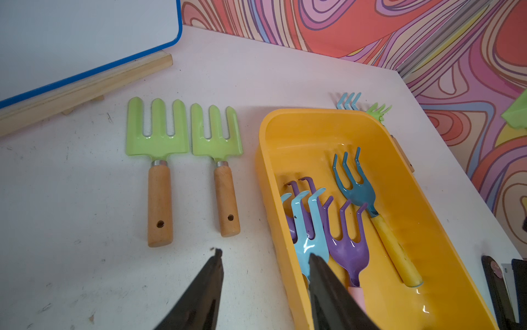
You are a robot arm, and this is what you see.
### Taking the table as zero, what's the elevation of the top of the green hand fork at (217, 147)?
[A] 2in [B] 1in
[B] 1in

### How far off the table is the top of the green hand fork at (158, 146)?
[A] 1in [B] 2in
[A] 1in

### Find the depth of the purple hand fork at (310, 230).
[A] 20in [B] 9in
[B] 9in

